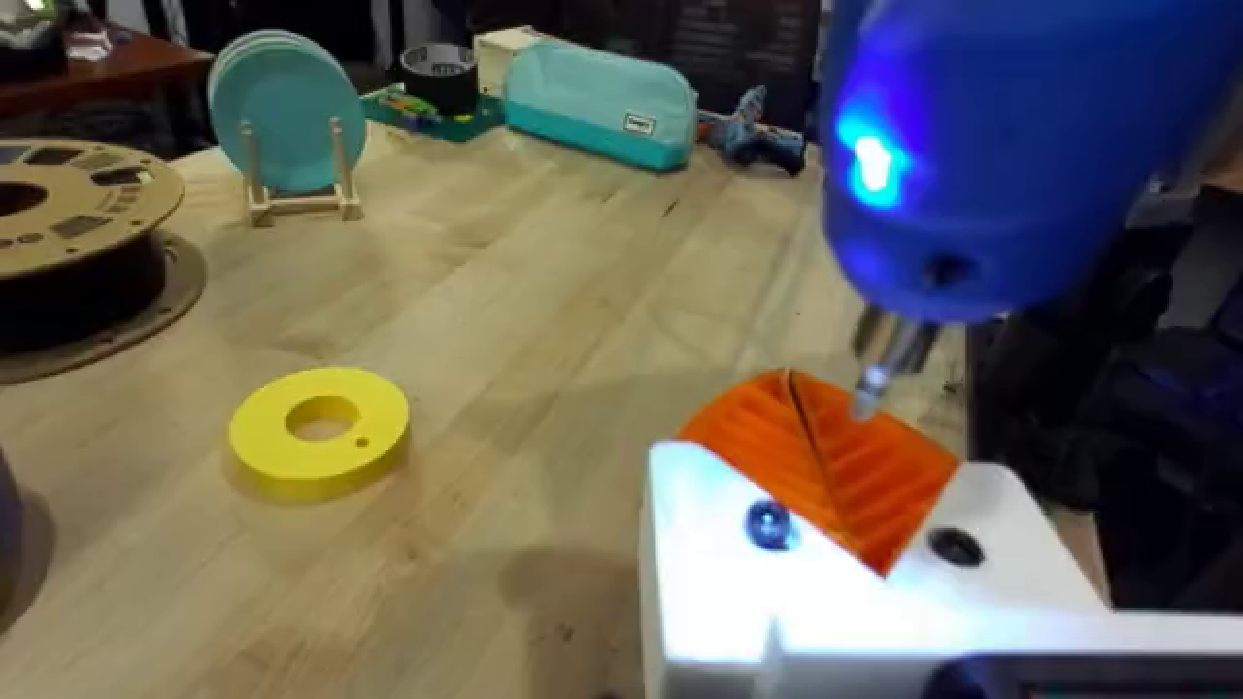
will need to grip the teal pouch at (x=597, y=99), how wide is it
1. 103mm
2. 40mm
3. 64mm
1
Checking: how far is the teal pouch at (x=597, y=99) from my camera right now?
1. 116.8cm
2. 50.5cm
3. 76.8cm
3
